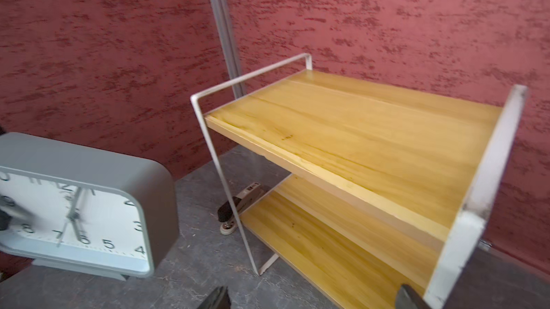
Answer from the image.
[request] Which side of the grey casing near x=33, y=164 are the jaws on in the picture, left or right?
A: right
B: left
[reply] A
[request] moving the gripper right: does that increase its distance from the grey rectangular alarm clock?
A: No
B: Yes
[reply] B
